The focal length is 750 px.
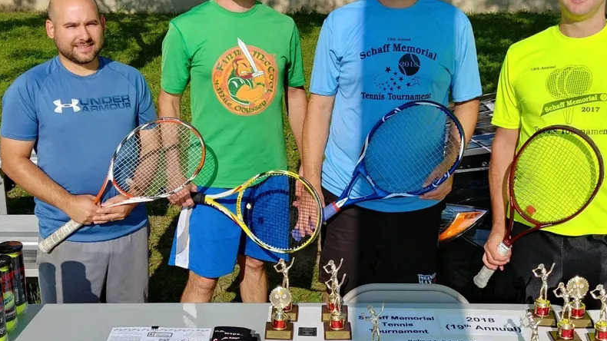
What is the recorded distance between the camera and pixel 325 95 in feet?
11.5

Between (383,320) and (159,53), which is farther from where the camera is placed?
(159,53)

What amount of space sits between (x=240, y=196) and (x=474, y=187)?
1.41 m

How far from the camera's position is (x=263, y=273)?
13.2 feet

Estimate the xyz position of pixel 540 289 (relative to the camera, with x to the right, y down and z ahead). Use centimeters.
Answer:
(98, 50, 309)

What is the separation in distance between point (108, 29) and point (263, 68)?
9.86 m

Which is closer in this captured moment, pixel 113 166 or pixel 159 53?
pixel 113 166

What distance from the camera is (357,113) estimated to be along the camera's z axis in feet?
11.4

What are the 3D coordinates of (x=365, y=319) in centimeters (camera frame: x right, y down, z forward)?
(24, 58, 294)

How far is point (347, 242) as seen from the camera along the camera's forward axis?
11.9 feet

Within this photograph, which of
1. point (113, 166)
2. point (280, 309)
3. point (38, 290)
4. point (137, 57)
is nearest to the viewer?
point (280, 309)

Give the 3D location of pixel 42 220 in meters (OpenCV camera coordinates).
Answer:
(-1.25, 0.24, 3.59)

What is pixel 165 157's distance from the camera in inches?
145

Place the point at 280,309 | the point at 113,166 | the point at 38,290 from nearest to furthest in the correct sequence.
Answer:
the point at 280,309 < the point at 113,166 < the point at 38,290

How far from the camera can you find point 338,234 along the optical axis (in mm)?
3633

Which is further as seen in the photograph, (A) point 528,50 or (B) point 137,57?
(B) point 137,57

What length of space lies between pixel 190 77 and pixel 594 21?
6.16ft

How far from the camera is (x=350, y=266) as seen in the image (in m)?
3.65

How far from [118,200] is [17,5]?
12.5m

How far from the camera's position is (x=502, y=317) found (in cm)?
297

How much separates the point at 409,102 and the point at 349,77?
0.31m

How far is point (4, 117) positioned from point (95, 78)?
1.43 feet

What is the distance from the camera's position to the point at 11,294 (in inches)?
110
